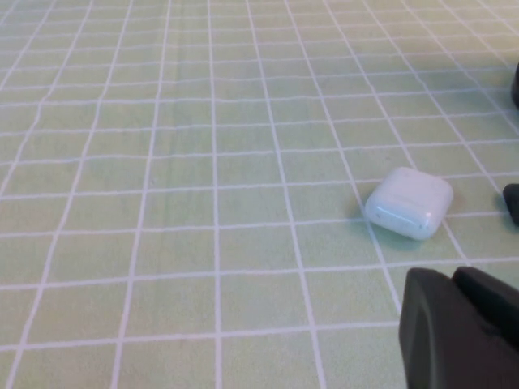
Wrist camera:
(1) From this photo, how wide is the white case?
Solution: roughly 1.7 in
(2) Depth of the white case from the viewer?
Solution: roughly 11.7 in
